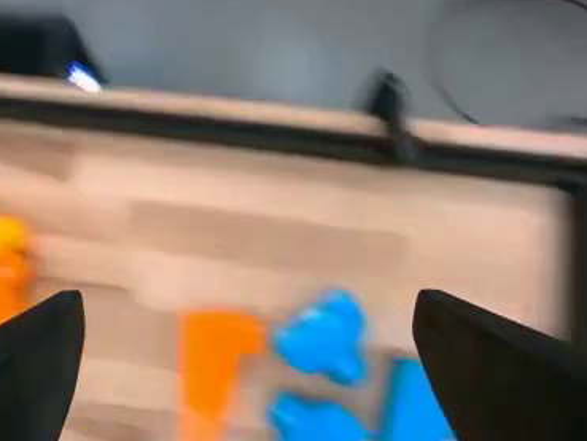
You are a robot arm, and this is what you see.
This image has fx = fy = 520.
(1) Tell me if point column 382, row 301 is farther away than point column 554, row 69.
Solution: nope
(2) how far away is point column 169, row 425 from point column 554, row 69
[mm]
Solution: approximately 1378 mm
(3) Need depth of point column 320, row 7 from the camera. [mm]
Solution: approximately 1428 mm
